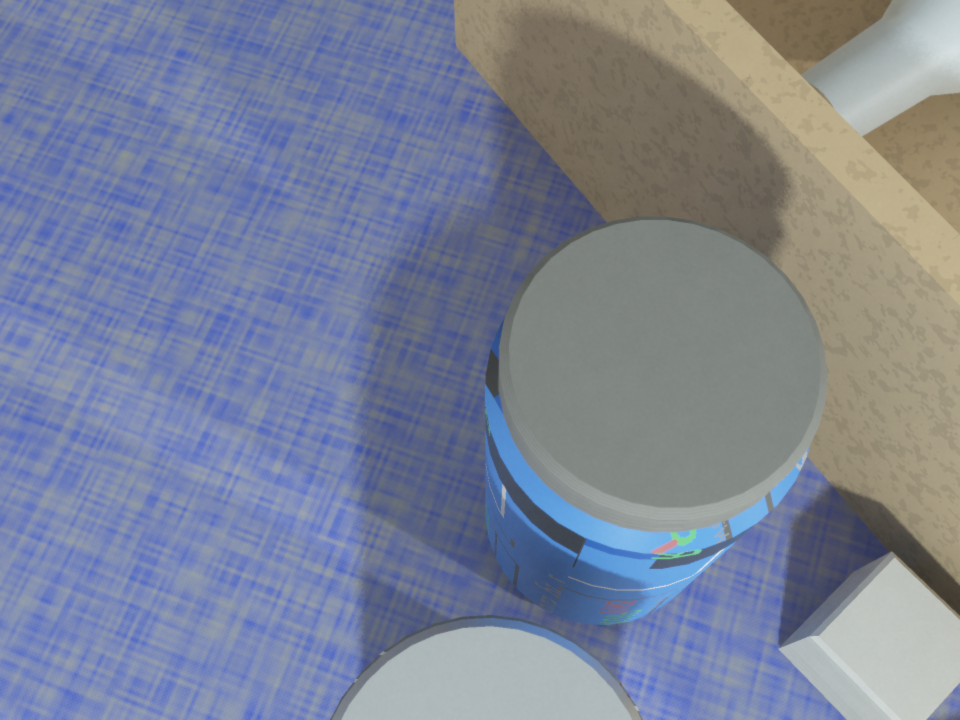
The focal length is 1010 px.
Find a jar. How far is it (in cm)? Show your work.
Position in the image: (643, 413)
Opposite edges: (485, 421), (820, 421)
Span in the image = 820 − 485 = 335 px
Actual span ≈ 6.9 cm
Distance from the camera = focal length × actual span / span in the image = 1010 × 6.9 / 335 = 20.8 cm
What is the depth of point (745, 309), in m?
0.209
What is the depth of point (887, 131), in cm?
38.7
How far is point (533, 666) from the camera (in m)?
0.208
